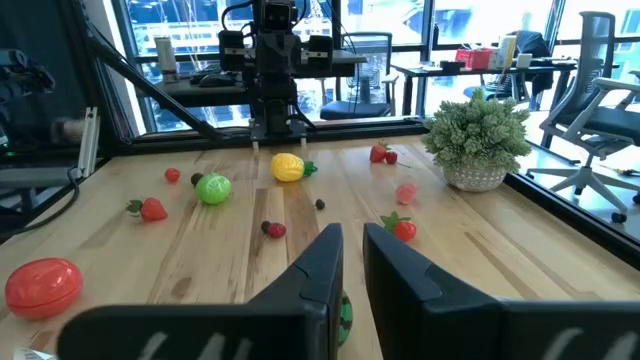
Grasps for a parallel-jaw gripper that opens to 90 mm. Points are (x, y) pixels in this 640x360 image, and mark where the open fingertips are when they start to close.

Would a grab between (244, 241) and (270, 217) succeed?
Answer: No

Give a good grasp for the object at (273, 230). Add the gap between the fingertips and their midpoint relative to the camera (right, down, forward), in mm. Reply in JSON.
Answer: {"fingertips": [[247, 224], [299, 238]], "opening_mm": 79, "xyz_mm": [-67, 64, 420]}

